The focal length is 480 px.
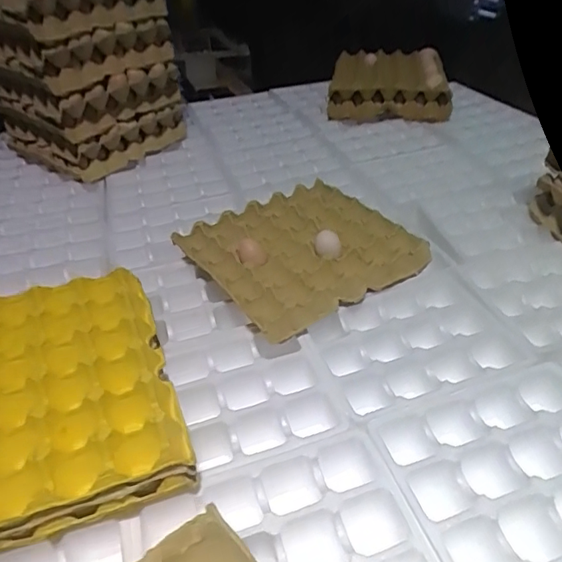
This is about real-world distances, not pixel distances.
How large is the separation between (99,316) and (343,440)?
0.314 meters

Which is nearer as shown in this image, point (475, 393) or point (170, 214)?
point (475, 393)

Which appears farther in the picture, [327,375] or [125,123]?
[125,123]

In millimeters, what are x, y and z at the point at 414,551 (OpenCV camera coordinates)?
(114, 230, 413)

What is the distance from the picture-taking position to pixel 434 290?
2.263 ft

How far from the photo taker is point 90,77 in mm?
1072

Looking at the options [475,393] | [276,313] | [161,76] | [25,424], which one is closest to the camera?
[25,424]

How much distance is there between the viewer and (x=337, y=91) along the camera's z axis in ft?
4.088

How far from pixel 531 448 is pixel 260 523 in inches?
10.89

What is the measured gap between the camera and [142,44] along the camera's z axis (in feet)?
3.503

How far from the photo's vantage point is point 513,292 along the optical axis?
2.262ft

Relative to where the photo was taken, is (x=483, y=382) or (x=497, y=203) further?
(x=497, y=203)

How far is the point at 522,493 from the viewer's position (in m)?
0.447

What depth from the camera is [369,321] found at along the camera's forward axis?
2.129ft

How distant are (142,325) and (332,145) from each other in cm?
70.9

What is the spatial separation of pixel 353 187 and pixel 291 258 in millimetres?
315

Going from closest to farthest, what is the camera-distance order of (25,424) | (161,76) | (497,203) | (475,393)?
(25,424), (475,393), (497,203), (161,76)

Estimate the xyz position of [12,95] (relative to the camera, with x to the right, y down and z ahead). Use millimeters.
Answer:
(-659, -455, 1190)

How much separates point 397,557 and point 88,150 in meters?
0.959

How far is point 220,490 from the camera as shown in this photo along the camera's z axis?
46.1 centimetres

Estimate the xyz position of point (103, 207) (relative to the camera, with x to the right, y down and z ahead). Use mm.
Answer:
(-346, -143, 945)

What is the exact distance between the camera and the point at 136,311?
574 millimetres

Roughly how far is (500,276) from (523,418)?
271 millimetres
